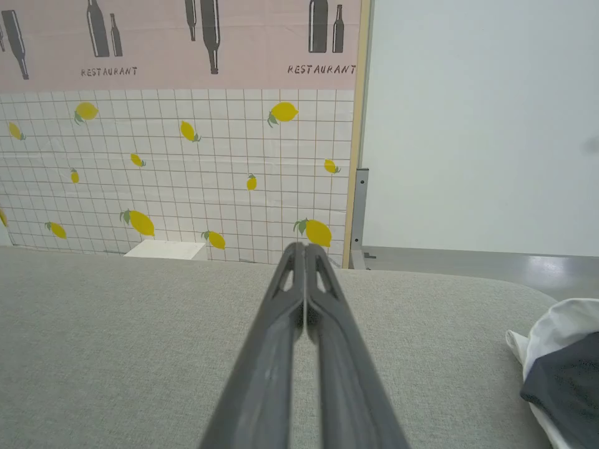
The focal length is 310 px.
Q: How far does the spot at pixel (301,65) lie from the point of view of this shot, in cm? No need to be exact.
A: 80 centimetres
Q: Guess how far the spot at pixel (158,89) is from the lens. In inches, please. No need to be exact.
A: 34 inches
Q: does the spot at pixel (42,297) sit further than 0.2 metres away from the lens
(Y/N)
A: Y
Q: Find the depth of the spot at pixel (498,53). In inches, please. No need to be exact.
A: 35 inches
